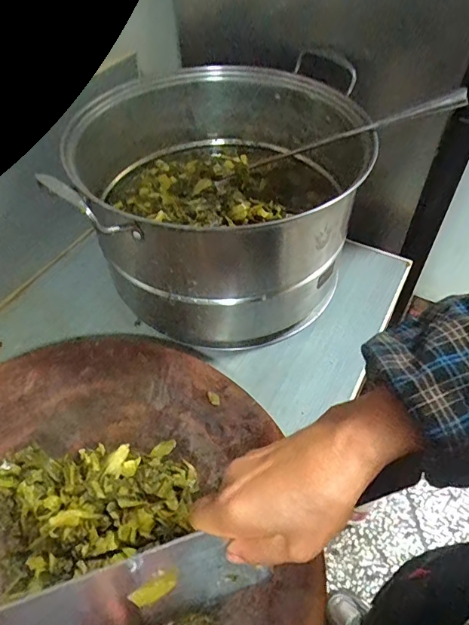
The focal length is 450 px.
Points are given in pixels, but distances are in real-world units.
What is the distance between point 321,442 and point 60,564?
24.6 cm

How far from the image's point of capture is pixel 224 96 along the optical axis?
0.56 meters

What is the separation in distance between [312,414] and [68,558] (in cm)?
27.6

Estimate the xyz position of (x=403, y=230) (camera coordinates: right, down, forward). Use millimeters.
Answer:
(259, -127, 686)

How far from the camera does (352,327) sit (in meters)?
0.58

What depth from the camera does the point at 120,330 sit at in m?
0.57

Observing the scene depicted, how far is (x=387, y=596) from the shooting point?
448 mm

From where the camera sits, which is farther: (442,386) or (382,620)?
(382,620)

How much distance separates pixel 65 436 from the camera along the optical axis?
0.44 meters

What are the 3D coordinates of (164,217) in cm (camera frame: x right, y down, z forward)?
(-8.5, -11.6, 54.2)

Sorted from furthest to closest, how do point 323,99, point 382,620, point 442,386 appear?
1. point 323,99
2. point 382,620
3. point 442,386

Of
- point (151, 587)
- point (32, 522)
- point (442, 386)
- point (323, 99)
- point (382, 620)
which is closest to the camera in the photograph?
point (442, 386)

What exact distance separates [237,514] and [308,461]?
51mm

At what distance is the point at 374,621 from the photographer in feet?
1.44

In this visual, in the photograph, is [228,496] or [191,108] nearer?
[228,496]

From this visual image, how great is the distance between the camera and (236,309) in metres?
0.50

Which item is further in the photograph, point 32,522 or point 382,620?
point 382,620

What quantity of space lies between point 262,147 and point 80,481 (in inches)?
18.40

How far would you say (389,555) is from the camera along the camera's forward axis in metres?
1.05

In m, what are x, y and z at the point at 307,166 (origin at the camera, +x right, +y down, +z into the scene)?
(0.096, -0.192, 0.586)

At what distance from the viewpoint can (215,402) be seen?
1.520ft

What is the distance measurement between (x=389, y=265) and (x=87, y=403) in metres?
0.43

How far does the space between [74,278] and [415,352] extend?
0.46 m
